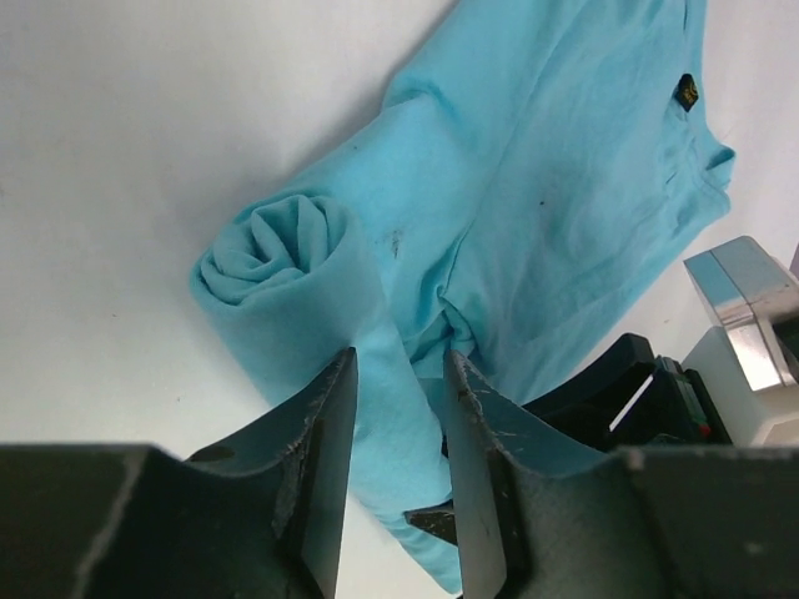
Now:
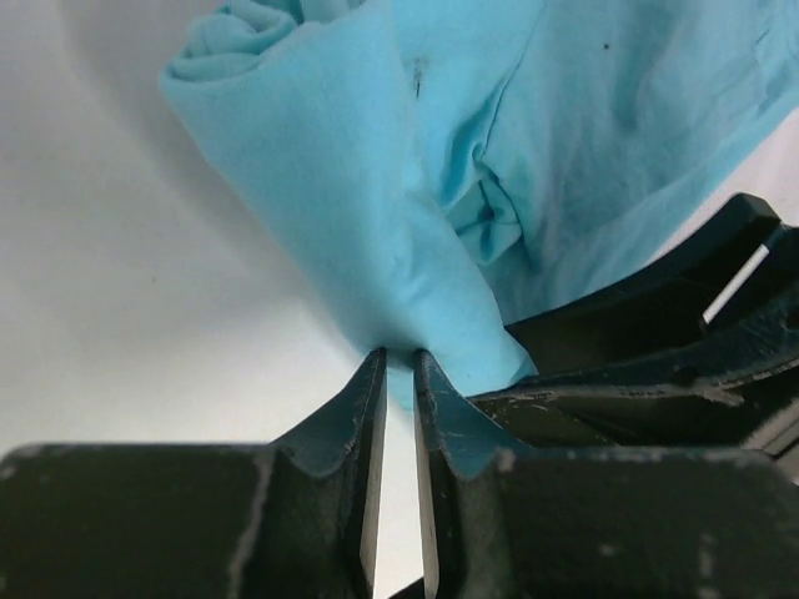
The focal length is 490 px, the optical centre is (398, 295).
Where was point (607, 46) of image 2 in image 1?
[542, 203]
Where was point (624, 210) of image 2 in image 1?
[563, 319]
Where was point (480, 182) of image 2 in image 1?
[443, 311]
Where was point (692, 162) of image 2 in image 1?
[619, 278]
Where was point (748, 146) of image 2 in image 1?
[667, 260]
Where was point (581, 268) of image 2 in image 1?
[528, 368]
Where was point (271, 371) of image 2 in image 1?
hidden
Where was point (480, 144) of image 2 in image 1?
[441, 285]
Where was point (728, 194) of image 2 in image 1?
[654, 296]
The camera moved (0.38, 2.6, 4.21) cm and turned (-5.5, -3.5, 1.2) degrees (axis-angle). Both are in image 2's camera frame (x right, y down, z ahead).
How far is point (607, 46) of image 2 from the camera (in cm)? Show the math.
Match in image 1: (542, 203)
Lens distortion: small
With the camera's turn undone = (542, 203) rotated by (5.5, 3.5, -1.2) degrees = (576, 147)
Disparity in y = 147 - 46 = 101 px
Pixels from centre = 147 - 295 = -148 px
Depth = (focal length · move down - pixels from centre · move ahead) / disparity = (490 · 2.6 - (-148) · 4.21) / 101 = (1274 - (-623.08)) / 101 = 1897.08 / 101 = 18.8 cm
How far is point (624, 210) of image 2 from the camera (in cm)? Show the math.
Match in image 1: (563, 319)
Lens distortion: small
With the camera's turn undone = (563, 319) rotated by (5.5, 3.5, -1.2) degrees = (597, 268)
Disparity in y = 268 - 210 = 58 px
Pixels from centre = 268 - 295 = -27 px
Depth = (focal length · move down - pixels from centre · move ahead) / disparity = (490 · 2.6 - (-27) · 4.21) / 58 = (1274 - (-113.67)) / 58 = 1387.67 / 58 = 23.9 cm
